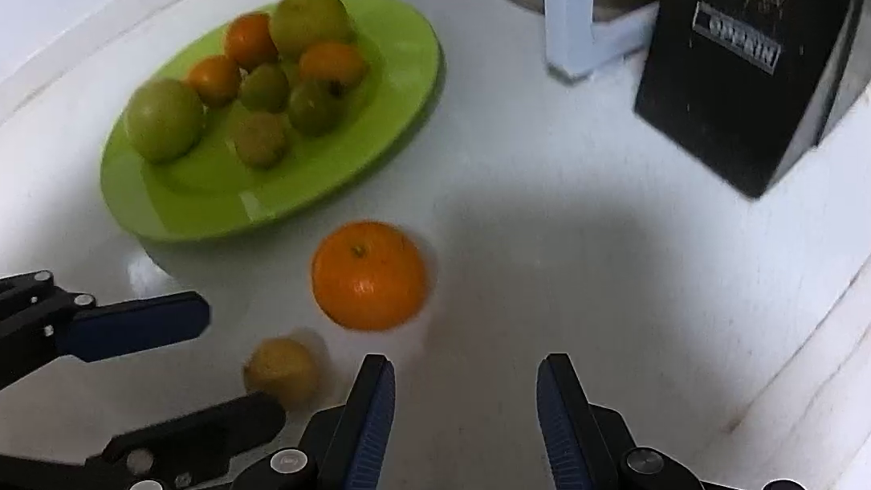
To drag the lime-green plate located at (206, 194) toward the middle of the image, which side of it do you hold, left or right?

Right.

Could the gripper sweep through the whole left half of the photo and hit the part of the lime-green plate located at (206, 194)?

Yes.

